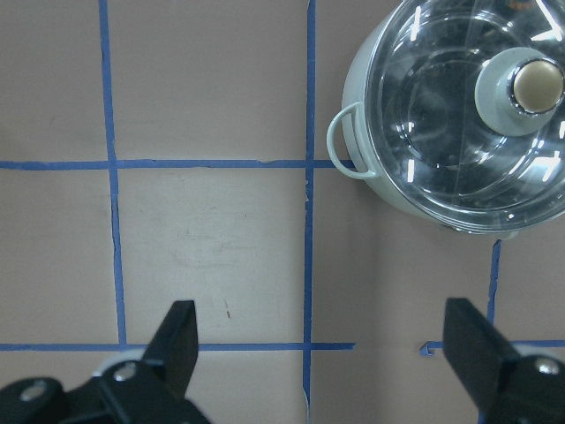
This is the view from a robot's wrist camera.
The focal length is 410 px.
**Question:** what is distance between the surface at [95, 406] and the surface at [443, 109]
Use millimeters. Just the number.
**Answer:** 432

**Question:** Camera distance of the surface at [95, 406], in millimeters? Just the number.
**Answer:** 94

**Question:** What depth does the camera see the surface at [57, 398] at, in millimeters? Just the number.
**Answer:** 94

**Question:** What's the distance from my viewpoint to the surface at [166, 357], in millimeters? Just the number.
**Answer:** 111

**Question:** Farther one, the surface at [443, 109] or the surface at [540, 71]?
**Answer:** surface at [443, 109]

